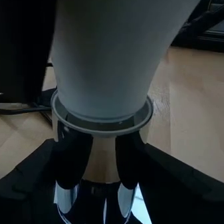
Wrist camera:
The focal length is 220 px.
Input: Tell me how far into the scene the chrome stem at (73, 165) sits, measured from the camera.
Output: 0.081 m
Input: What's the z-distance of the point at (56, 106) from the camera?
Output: 0.077 m
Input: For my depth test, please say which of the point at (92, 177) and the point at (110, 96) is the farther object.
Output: the point at (92, 177)
